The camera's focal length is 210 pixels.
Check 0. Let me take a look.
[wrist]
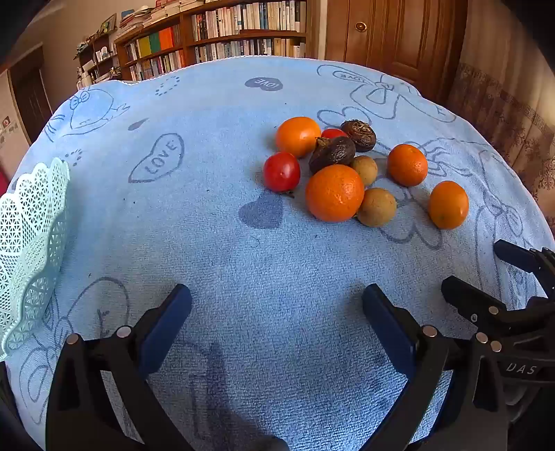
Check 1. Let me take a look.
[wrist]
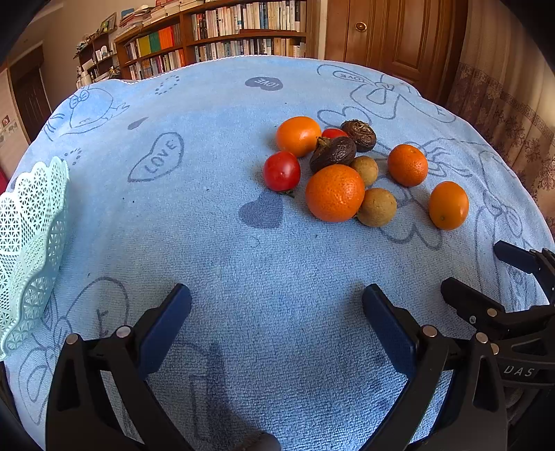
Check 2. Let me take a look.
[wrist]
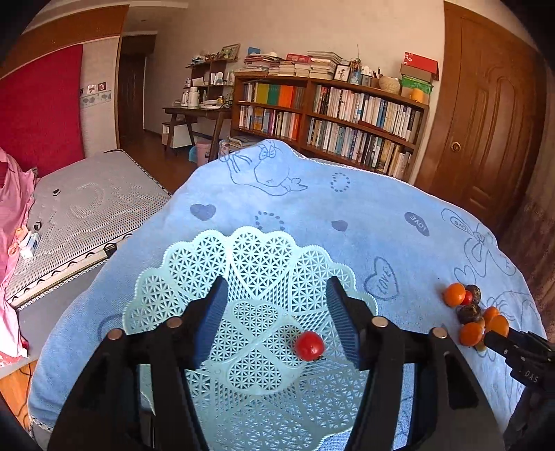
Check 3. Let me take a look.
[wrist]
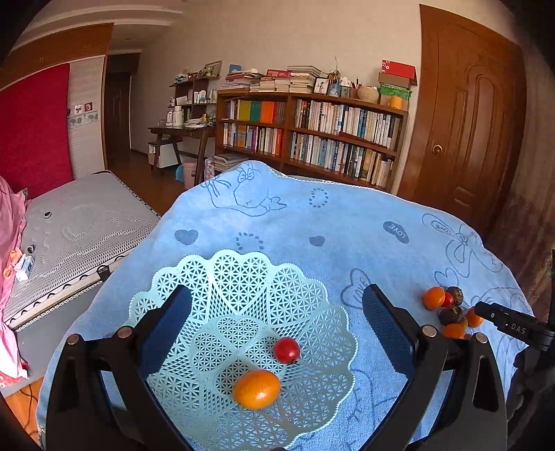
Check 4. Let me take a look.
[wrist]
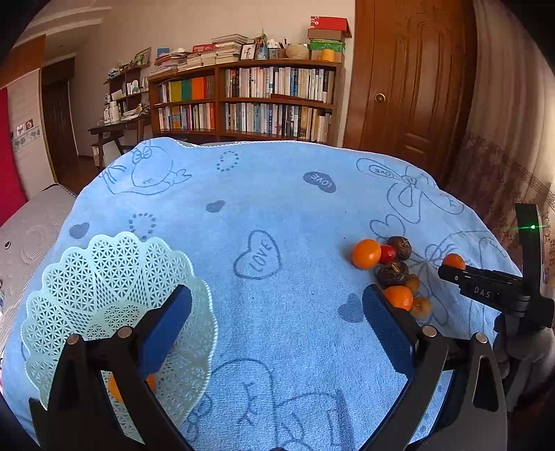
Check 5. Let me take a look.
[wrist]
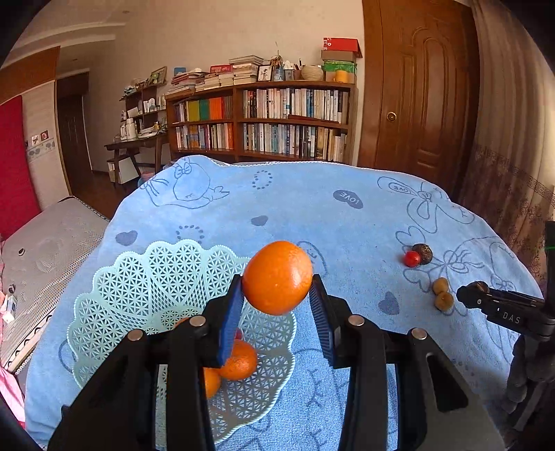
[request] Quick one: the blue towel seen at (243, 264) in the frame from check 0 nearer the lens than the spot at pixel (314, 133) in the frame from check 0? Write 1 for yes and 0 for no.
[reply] 1
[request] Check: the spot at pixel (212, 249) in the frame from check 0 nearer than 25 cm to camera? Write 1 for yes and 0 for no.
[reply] 1
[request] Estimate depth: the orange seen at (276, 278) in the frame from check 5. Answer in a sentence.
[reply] The z-distance from the camera to the orange seen at (276, 278) in the frame from check 5 is 10.4 cm.
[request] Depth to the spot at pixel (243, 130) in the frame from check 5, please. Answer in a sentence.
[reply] The camera is separated from the spot at pixel (243, 130) in the frame from check 5 by 150.2 cm.
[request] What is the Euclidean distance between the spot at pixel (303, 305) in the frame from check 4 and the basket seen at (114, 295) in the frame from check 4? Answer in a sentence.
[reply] A string stretched from the spot at pixel (303, 305) in the frame from check 4 to the basket seen at (114, 295) in the frame from check 4 would measure 21.8 cm.
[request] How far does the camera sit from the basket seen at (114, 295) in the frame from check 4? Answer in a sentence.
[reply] The camera is separated from the basket seen at (114, 295) in the frame from check 4 by 18.7 cm.
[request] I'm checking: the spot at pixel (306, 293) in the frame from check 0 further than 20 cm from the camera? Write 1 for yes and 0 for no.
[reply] 0
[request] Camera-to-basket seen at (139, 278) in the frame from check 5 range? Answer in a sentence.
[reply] The depth of the basket seen at (139, 278) in the frame from check 5 is 21.2 cm.
